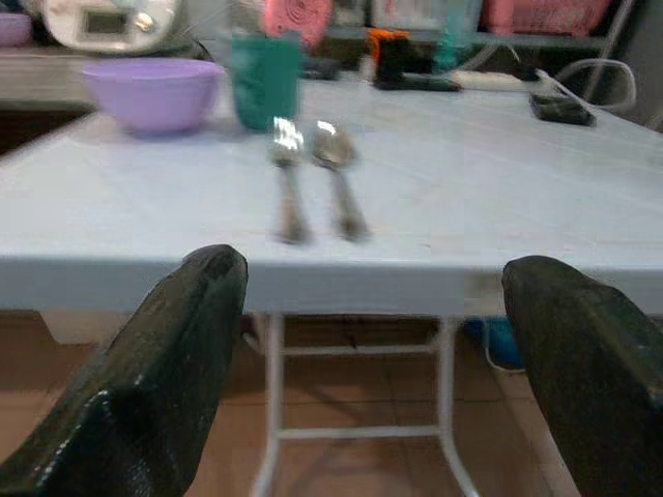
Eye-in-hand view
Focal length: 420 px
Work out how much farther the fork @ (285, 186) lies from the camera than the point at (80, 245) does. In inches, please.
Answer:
3.4 inches
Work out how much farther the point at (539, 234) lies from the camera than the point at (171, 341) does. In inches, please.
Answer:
8.7 inches
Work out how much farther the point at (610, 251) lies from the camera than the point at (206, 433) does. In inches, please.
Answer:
7.5 inches
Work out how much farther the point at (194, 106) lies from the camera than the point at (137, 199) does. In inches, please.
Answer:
4.2 inches
